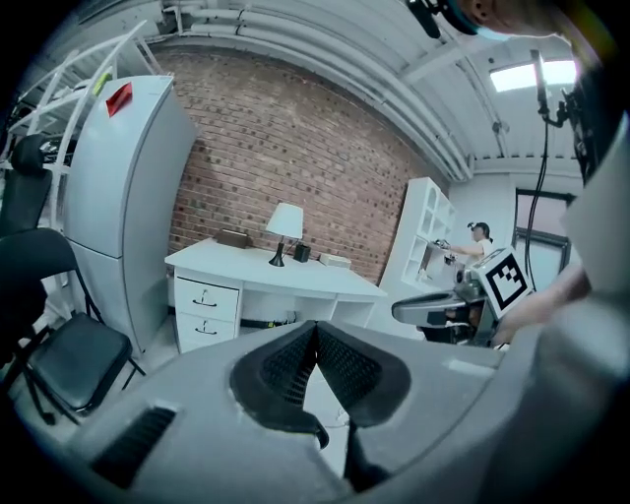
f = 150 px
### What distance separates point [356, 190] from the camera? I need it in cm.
about 135.0 centimetres

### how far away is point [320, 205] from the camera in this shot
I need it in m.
about 1.255 metres

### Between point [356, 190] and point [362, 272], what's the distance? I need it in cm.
about 87.0 centimetres

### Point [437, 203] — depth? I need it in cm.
about 139.4 centimetres

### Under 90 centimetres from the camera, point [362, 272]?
no

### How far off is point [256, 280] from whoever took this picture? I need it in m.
about 0.599 metres

